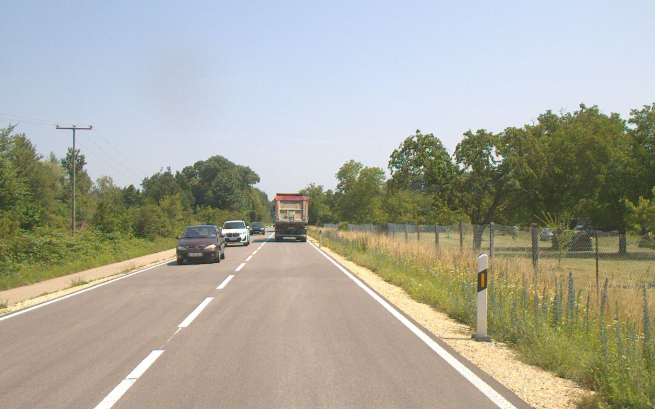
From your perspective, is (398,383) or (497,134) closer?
(398,383)

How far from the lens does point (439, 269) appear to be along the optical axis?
19.9 metres

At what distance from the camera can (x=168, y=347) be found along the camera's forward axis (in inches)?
342

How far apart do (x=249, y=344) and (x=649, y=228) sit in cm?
1905

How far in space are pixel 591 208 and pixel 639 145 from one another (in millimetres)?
4879

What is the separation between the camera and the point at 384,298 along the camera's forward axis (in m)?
14.4

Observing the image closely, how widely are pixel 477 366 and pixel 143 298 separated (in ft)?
29.5

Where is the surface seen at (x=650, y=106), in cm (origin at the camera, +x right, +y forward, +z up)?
(1994, 4490, 577)

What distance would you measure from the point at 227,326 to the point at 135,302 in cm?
444

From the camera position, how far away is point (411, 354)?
8318 mm

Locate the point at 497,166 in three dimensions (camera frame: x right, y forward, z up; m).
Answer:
(10.17, 43.06, 2.17)

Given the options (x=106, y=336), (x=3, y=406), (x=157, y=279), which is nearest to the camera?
(x=3, y=406)

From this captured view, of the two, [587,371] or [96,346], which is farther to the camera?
[96,346]

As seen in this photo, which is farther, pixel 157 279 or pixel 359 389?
pixel 157 279

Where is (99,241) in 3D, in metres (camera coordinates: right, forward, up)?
(-12.04, 37.15, -1.86)

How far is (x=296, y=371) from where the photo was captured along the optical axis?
7.35 m

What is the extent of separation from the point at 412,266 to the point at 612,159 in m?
28.4

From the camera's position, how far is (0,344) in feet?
30.1

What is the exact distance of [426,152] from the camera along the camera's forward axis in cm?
4421

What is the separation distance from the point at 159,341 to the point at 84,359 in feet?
3.91

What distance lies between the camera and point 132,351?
8432mm

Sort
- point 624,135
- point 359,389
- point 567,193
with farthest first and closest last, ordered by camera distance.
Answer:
point 567,193
point 624,135
point 359,389

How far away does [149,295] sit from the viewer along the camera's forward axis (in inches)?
606
